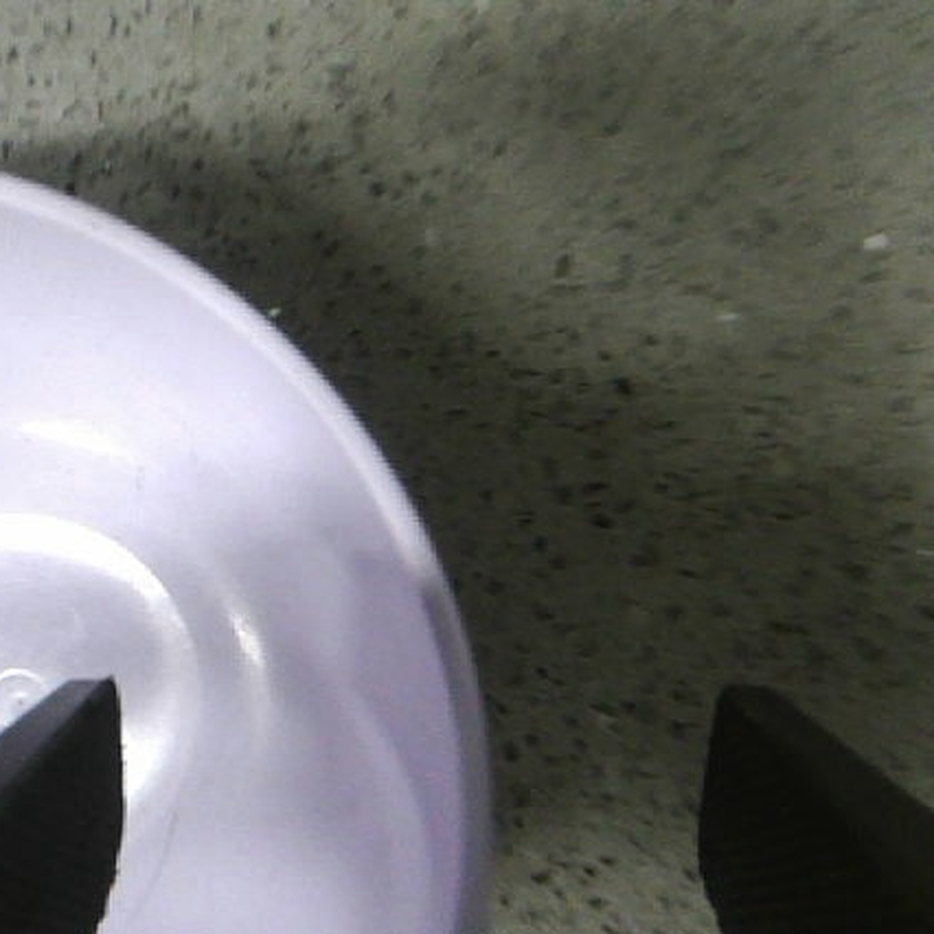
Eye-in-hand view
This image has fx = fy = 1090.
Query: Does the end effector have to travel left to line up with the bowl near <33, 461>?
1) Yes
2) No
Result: 1
